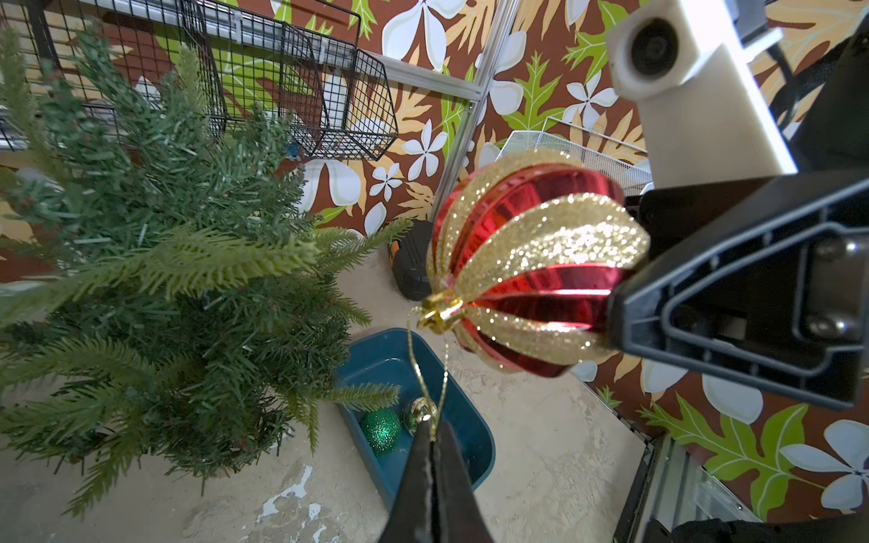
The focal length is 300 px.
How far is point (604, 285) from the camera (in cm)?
8.2
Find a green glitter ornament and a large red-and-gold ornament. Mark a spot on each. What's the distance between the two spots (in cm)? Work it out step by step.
Green glitter ornament: at (381, 426), depth ≈ 39.7 cm
Large red-and-gold ornament: at (538, 242), depth ≈ 8.1 cm
Difference across the image ≈ 22.2 cm
Depth difference = 39.7 - 8.1 = 31.6 cm
Straight-line distance = sqrt(difference across the image^2 + depth difference^2) = sqrt(22.2^2 + 31.6^2) = 38.6 cm
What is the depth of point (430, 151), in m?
0.79
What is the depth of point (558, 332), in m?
0.08
